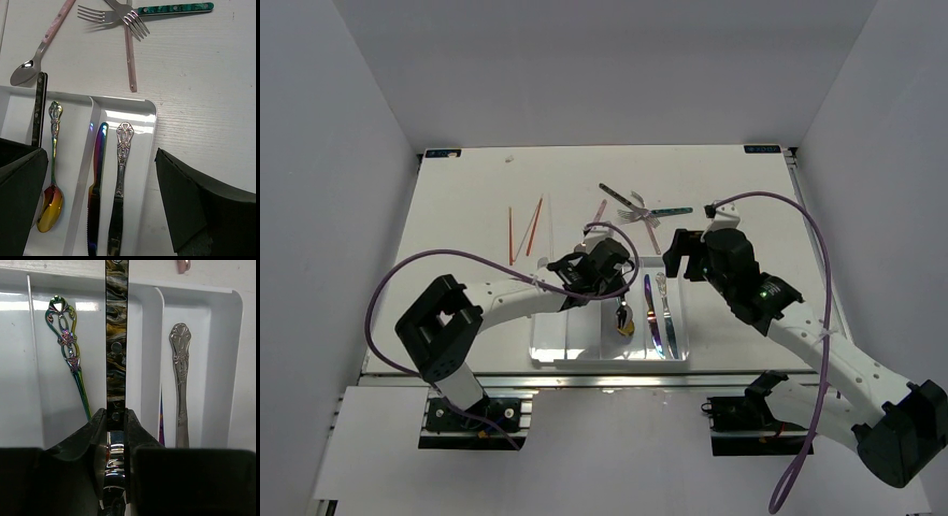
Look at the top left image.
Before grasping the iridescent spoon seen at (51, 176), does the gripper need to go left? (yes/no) yes
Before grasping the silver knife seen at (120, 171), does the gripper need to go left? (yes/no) no
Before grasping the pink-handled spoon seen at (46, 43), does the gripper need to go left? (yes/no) yes
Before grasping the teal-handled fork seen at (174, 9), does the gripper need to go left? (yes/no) no
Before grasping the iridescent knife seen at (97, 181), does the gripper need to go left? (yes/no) yes
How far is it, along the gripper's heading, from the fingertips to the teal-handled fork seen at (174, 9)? 0.274 meters
